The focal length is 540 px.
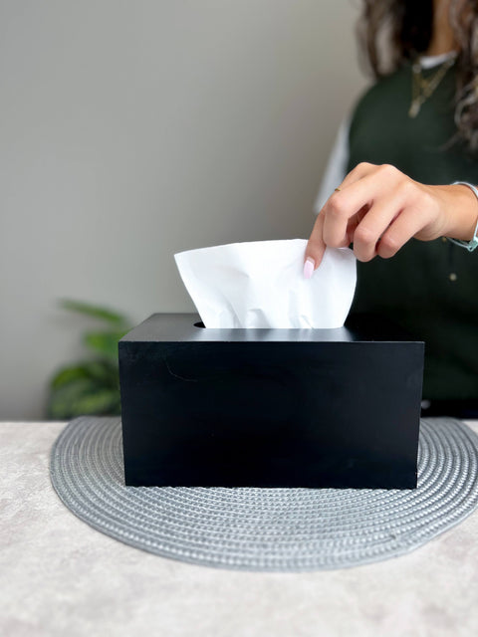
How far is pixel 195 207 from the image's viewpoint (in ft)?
5.62

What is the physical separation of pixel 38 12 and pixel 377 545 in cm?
178

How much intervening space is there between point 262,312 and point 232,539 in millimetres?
229

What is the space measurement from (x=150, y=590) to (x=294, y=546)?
120 millimetres

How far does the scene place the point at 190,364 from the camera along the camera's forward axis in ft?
1.73

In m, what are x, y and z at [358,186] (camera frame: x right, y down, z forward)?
(0.12, -0.13, 0.54)

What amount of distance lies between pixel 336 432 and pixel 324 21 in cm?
144

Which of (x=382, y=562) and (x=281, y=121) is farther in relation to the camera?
(x=281, y=121)

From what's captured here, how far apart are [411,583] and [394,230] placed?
34 cm

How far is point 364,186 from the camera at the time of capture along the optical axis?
0.54 metres

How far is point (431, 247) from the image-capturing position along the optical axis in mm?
1009

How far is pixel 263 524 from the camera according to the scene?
475mm

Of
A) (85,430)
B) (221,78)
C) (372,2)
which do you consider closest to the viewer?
(85,430)

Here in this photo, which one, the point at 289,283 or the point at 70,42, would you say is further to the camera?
the point at 70,42

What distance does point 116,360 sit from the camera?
1769 millimetres

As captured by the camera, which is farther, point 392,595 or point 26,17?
point 26,17

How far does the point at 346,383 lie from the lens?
0.52 m

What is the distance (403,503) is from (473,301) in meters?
0.61

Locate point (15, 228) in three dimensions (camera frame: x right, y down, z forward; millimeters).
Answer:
(-739, -298, 1782)

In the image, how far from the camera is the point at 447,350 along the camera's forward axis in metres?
1.03

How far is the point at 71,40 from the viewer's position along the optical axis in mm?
1634

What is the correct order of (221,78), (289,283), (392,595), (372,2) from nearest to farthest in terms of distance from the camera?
1. (392,595)
2. (289,283)
3. (372,2)
4. (221,78)

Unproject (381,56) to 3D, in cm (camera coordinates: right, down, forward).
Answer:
(41, -75, 155)
